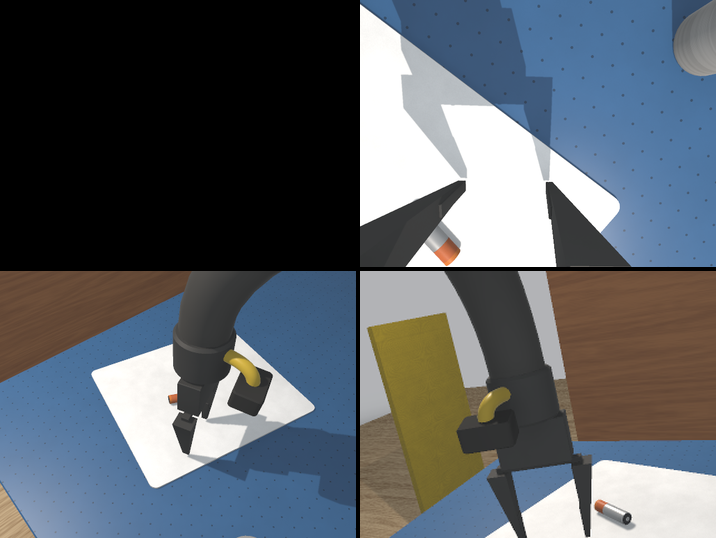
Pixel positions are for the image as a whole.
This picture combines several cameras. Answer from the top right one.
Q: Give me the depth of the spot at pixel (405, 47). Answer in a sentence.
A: From the viewpoint of this photo, the spot at pixel (405, 47) is 0.136 metres away.
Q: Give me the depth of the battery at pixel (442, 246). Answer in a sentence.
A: From the viewpoint of this photo, the battery at pixel (442, 246) is 0.143 metres away.
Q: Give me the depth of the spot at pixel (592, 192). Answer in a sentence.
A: From the viewpoint of this photo, the spot at pixel (592, 192) is 0.150 metres away.
